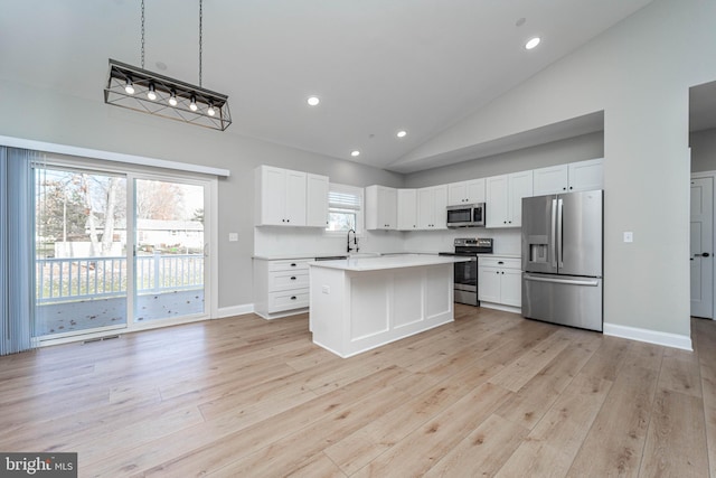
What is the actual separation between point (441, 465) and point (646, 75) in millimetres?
4439

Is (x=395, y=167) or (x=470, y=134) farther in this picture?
(x=395, y=167)

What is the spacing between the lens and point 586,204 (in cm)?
359

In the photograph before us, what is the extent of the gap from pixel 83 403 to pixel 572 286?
16.5 ft

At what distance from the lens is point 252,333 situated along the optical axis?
359 centimetres

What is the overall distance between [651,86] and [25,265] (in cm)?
691

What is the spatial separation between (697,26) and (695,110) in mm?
1011

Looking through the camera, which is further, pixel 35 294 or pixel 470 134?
pixel 470 134

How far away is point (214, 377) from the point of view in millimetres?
2428

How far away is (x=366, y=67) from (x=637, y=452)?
158 inches

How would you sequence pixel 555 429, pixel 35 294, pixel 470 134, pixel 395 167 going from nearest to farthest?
1. pixel 555 429
2. pixel 35 294
3. pixel 470 134
4. pixel 395 167

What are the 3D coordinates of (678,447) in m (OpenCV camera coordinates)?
(1.80, 1.17, 1.62)

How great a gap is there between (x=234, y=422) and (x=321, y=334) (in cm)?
136

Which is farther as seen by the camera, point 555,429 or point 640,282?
point 640,282

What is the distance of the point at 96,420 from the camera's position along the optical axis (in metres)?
1.86

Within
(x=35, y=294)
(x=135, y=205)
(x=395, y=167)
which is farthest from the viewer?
(x=395, y=167)

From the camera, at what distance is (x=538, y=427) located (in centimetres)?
179

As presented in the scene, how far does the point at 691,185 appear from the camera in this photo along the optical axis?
4.23 metres

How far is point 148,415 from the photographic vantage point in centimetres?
190

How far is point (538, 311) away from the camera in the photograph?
4.05 m

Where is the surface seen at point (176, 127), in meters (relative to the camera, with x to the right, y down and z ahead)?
(-2.44, -1.50, 3.87)

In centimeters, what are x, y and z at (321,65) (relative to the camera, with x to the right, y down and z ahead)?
(-42, -201, 335)

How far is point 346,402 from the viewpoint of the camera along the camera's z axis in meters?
2.06
